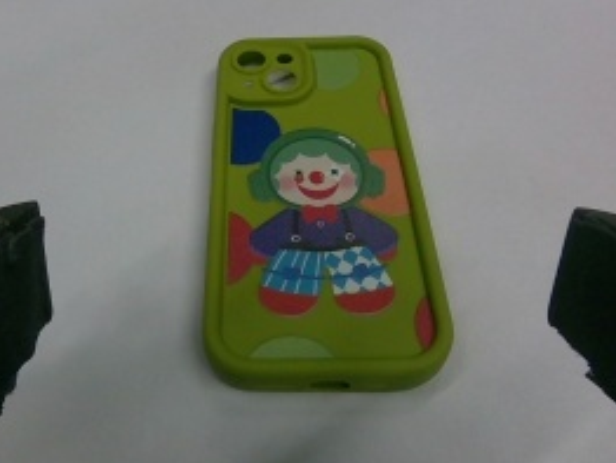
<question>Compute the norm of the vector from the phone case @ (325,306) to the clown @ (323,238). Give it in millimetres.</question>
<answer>24</answer>
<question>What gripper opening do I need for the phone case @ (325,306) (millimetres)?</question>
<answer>74</answer>
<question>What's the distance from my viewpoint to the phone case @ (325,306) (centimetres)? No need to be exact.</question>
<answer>16</answer>
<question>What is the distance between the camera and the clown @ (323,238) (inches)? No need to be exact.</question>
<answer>7</answer>
